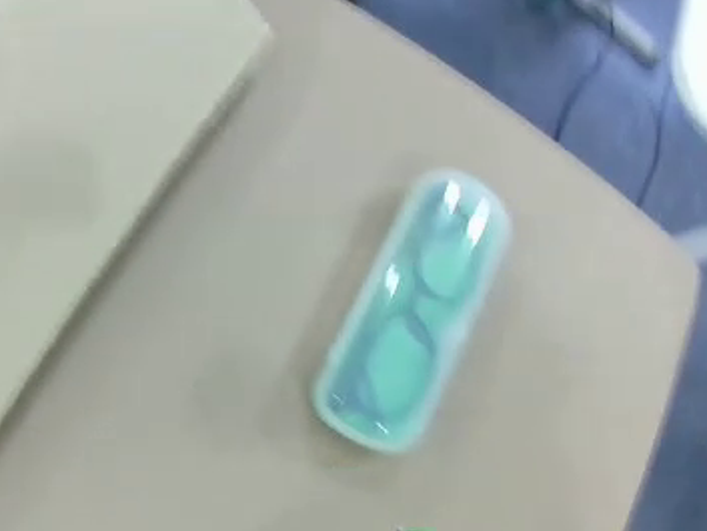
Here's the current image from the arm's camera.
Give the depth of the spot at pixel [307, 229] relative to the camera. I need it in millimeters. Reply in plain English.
About 389 millimeters from the camera.
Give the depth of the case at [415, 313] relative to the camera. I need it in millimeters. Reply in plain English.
About 385 millimeters from the camera.
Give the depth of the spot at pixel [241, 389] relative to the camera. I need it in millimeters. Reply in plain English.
About 357 millimeters from the camera.
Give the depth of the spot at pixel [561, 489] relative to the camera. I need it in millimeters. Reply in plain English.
About 416 millimeters from the camera.
